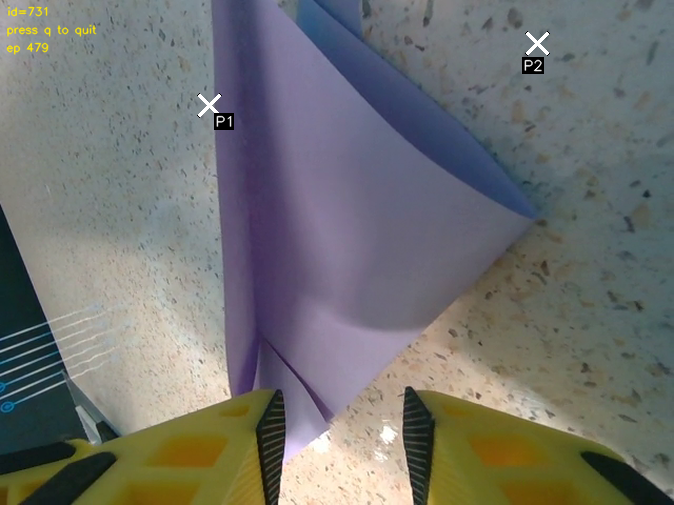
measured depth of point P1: 14.6 cm
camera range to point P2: 7.1 cm
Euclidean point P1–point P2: 11.1 cm
